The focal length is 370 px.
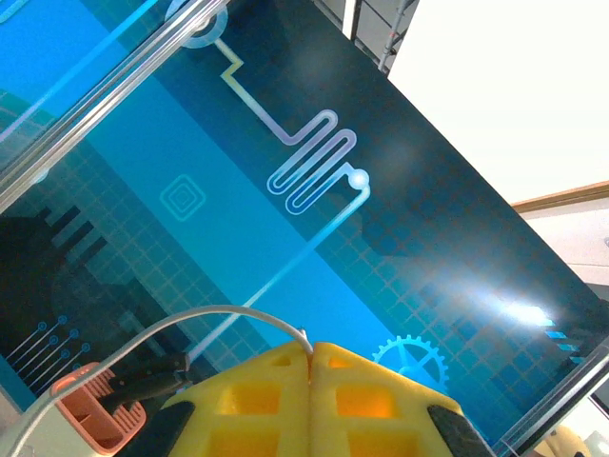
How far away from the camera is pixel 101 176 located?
748 mm

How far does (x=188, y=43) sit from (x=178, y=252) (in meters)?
0.425

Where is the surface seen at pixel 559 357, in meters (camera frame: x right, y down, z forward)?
(0.479, 0.243, 0.687)

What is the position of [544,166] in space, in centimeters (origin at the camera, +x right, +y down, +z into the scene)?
(159.6, -41.1, 243.7)

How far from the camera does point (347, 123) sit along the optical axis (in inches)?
28.54

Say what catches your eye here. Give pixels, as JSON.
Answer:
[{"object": "cable", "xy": [220, 308]}]

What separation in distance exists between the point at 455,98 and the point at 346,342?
2.417 m

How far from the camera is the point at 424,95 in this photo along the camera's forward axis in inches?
113.04

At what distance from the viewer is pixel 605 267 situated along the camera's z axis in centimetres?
243.8

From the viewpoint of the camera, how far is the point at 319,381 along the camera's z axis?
7.1 cm

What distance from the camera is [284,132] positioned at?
73.1cm

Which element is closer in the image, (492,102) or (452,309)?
(452,309)

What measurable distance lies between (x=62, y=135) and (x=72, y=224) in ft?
0.577

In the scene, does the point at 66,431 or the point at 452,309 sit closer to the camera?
the point at 66,431

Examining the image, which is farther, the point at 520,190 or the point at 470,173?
the point at 520,190

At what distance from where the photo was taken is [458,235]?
2.314ft

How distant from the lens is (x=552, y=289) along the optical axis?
691mm

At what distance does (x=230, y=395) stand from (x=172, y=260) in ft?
2.328
